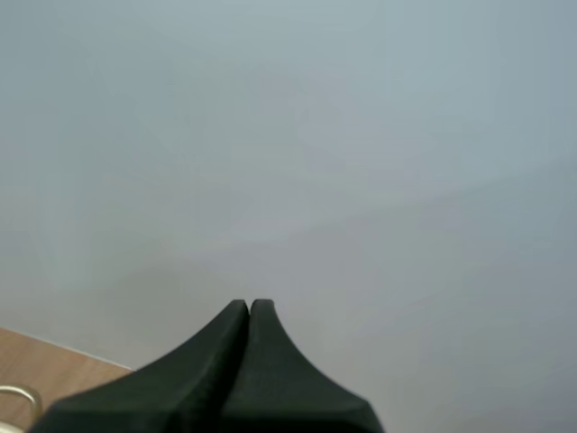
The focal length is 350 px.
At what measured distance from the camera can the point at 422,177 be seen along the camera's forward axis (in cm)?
24.3

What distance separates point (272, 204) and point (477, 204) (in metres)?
0.15

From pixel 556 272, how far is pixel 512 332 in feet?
0.23

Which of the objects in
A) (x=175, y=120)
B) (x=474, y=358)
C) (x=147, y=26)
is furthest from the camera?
(x=474, y=358)

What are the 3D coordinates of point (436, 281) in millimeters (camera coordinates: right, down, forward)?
(120, 51, 287)

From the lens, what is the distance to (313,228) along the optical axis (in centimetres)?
28.3

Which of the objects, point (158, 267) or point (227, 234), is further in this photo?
point (158, 267)

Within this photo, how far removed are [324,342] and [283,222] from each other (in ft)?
0.47

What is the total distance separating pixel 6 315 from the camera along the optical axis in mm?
447

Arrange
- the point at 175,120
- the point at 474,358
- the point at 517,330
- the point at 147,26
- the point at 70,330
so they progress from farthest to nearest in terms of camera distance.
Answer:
1. the point at 70,330
2. the point at 474,358
3. the point at 517,330
4. the point at 175,120
5. the point at 147,26

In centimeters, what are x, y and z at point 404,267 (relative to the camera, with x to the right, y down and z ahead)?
(9.3, 3.9, 28.5)

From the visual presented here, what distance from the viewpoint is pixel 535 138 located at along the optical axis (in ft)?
0.71

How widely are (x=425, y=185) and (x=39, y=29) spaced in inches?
11.46

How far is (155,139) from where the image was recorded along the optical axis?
26.8 cm

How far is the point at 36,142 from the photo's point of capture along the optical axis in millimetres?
292

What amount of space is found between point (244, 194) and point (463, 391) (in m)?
0.29

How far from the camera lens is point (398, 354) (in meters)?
0.34

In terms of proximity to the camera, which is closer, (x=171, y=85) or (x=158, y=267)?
(x=171, y=85)

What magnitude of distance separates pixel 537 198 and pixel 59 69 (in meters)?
0.35

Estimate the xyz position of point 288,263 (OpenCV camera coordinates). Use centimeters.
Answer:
(-0.2, 3.8, 30.7)

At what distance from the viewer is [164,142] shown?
10.56 inches

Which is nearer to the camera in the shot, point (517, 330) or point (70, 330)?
point (517, 330)

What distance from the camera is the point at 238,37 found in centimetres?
21.8
